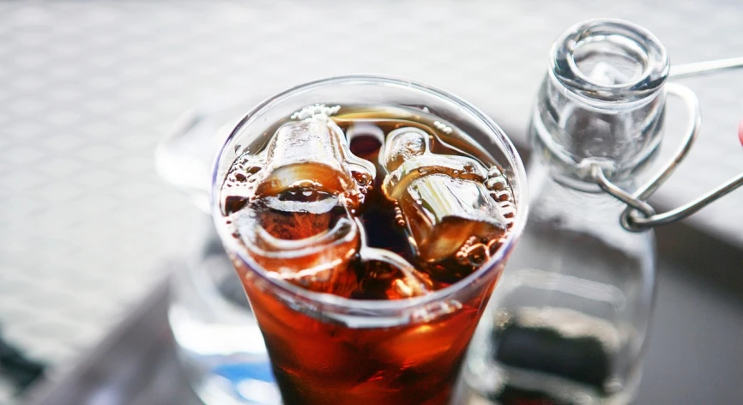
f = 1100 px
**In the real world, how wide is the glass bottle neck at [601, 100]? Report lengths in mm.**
35 millimeters.

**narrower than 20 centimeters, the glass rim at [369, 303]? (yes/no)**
Yes.

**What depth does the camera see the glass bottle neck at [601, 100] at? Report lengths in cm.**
29.5 centimeters.

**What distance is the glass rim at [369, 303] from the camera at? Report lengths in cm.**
24.9 centimeters.

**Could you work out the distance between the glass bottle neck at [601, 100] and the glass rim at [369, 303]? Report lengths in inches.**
3.6 inches.

